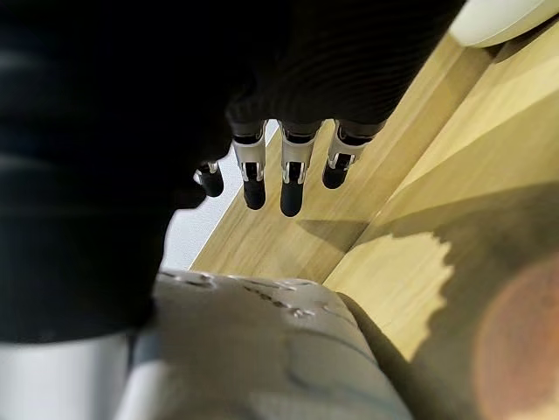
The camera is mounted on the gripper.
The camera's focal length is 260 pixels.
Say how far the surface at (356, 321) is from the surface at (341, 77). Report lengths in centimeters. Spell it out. Seven centimetres
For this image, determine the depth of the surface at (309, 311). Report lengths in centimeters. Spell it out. Seven centimetres
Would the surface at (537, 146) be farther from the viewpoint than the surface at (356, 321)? No
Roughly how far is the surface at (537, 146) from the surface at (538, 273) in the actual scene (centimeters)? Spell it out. Three centimetres
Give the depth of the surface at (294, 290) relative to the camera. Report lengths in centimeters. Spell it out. Eight centimetres
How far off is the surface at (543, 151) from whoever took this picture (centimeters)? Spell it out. Five centimetres
